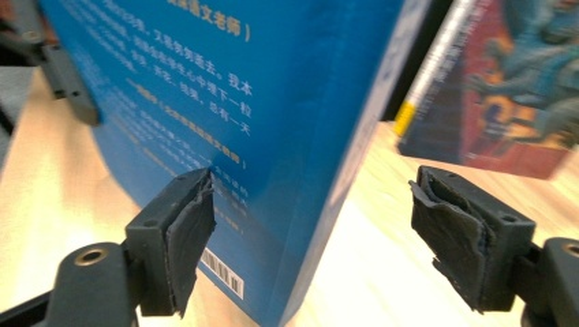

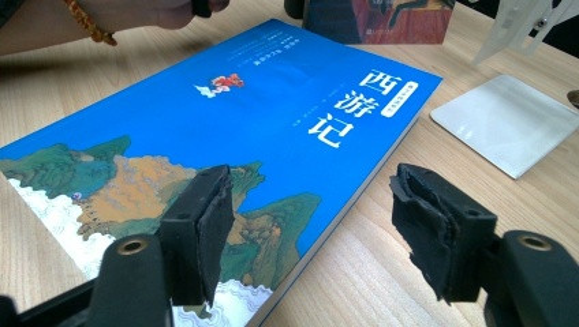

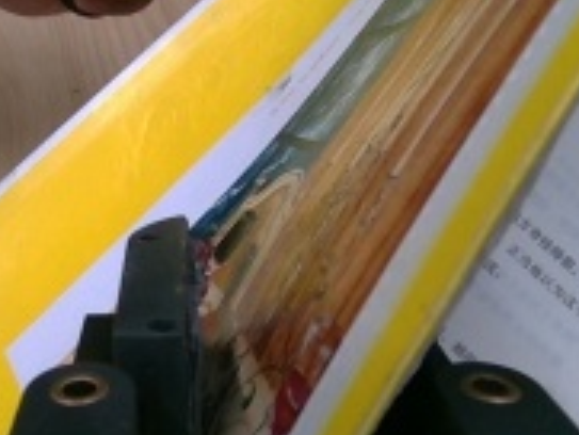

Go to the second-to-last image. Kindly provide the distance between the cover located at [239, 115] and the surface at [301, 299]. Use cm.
roughly 11.8 centimeters
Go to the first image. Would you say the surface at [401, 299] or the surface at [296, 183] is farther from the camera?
the surface at [401, 299]
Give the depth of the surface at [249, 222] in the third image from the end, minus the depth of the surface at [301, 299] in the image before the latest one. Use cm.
-4.1 centimeters
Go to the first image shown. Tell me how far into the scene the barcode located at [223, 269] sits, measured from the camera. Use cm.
roughly 16.3 centimeters
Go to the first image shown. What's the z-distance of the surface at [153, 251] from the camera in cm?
roughly 6.4 centimeters
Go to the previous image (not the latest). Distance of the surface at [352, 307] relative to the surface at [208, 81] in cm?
roughly 17.6 centimeters
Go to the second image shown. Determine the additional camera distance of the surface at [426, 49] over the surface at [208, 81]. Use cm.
roughly 12.0 centimeters
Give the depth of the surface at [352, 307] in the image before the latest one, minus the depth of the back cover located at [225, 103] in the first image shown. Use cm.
5.8 centimeters
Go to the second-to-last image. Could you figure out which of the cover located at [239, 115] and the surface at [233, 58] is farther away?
the surface at [233, 58]
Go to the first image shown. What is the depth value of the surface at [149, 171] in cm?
roughly 16.9 centimeters
